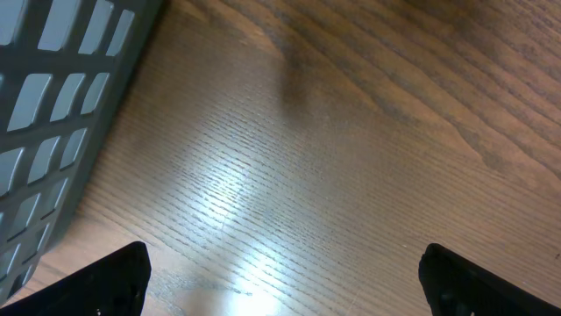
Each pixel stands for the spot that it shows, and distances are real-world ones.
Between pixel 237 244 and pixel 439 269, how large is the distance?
175mm

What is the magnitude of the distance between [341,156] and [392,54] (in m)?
0.079

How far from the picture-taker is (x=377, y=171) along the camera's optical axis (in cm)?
21.4

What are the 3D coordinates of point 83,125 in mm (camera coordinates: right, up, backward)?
(-117, 20, -165)

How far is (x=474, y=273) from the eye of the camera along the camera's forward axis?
0.234ft

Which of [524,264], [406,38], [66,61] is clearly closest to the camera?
[66,61]

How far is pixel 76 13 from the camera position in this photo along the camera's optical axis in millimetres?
114

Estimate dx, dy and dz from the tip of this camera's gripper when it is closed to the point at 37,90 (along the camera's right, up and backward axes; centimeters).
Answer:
(-10.0, 6.2, -2.1)

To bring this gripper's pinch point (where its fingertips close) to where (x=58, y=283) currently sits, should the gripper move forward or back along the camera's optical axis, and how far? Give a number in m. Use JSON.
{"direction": "back", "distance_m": 0.029}

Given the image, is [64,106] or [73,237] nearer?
[64,106]

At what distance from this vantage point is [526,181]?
8.23 inches

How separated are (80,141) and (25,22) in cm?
9.1

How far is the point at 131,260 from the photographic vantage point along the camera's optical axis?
88 millimetres

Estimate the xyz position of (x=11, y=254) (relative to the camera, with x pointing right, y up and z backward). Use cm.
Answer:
(-15.8, -5.6, -16.5)

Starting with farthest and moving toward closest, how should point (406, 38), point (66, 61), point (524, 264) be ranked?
point (524, 264) > point (406, 38) > point (66, 61)

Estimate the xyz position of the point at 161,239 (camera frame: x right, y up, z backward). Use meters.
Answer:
(-0.101, -0.067, -0.237)

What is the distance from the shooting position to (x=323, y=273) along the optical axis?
0.236m

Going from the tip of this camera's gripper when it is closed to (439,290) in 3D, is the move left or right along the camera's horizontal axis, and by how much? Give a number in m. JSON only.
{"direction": "right", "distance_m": 0.048}

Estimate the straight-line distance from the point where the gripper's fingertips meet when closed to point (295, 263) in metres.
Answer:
0.150

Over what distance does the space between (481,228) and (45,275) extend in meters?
0.371

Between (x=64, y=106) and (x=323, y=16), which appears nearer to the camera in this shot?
(x=64, y=106)

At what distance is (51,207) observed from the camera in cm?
17.9

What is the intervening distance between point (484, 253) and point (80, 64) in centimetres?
29.6

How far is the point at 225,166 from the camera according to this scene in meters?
0.220

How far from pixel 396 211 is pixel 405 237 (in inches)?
0.91

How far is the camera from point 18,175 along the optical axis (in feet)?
0.438
